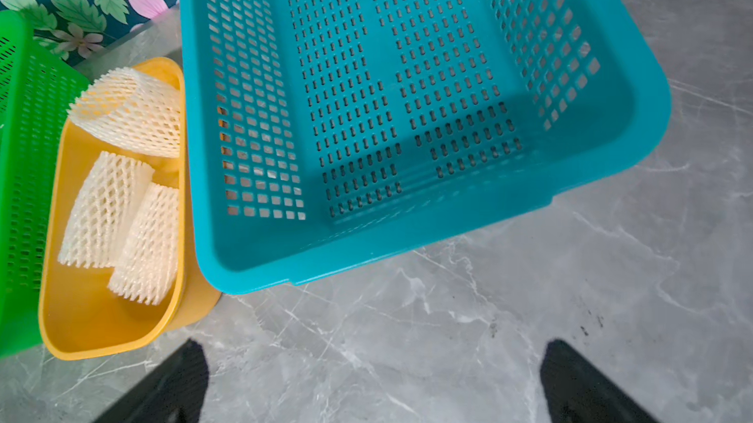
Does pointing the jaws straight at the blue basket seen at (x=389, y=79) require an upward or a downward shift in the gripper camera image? up
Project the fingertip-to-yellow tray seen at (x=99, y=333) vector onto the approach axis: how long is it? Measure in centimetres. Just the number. 15.2
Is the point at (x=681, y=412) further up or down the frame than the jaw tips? down
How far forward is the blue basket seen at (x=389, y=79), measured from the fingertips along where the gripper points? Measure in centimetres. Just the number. 25.2
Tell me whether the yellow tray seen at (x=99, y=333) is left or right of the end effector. left
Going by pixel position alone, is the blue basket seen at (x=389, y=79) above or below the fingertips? above
